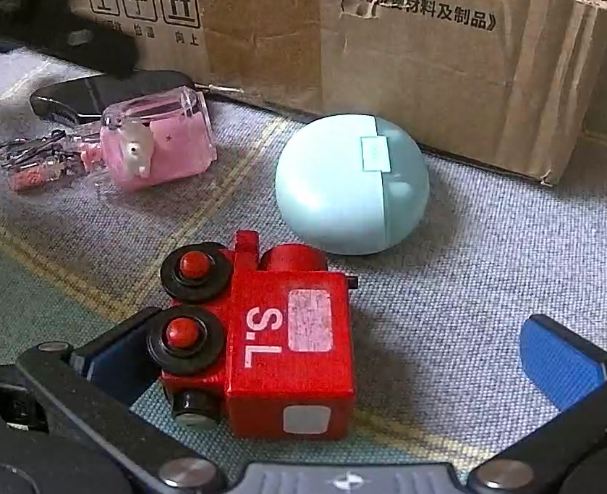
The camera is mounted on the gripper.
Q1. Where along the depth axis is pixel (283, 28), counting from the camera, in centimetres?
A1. 19.0 cm

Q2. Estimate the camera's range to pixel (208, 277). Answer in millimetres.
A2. 128 mm

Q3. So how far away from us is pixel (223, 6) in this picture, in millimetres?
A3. 195 mm

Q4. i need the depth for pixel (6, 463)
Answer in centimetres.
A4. 5.7 cm

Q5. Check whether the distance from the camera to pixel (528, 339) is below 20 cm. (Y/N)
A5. Y

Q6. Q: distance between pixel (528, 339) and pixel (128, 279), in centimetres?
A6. 12.5 cm

